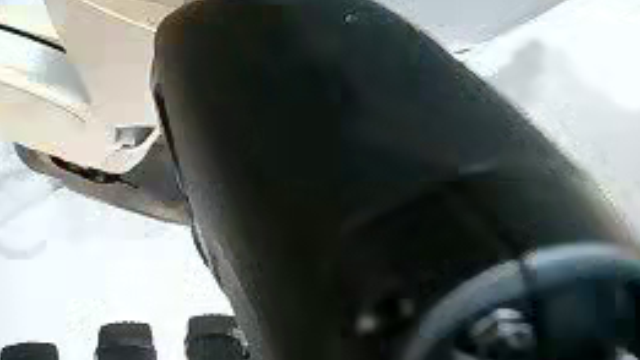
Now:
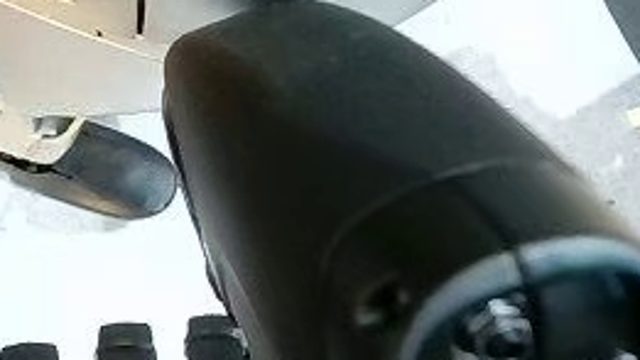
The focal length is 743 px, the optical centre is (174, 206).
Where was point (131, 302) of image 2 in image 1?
hidden
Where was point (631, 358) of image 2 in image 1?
on the gripper
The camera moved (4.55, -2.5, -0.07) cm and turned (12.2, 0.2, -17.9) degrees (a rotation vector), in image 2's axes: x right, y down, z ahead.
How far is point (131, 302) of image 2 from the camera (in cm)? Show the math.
Same point in image 1: hidden, so can't triangulate
Depth ~ 74.9 cm
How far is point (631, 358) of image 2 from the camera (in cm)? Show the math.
Same point in image 1: it moves with the camera, so can't triangulate
Depth ~ 5.1 cm
